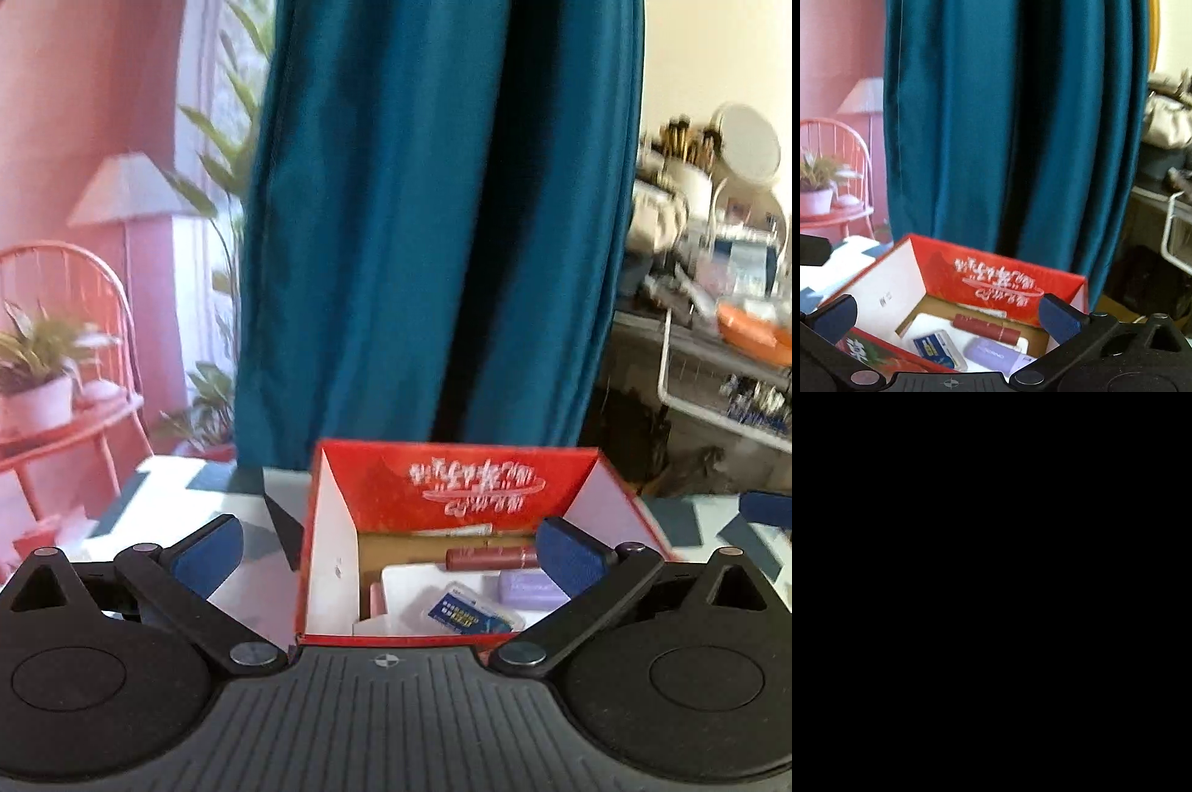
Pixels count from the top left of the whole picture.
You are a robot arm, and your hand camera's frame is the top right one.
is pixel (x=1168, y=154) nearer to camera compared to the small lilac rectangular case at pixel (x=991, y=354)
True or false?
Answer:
False.
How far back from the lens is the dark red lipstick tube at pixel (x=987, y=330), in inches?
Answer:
14.6
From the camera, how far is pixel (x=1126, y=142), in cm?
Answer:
48.5
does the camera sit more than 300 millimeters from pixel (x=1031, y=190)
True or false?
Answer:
True.
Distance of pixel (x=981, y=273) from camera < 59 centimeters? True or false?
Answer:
True.
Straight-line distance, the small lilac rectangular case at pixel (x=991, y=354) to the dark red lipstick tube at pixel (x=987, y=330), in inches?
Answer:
2.0
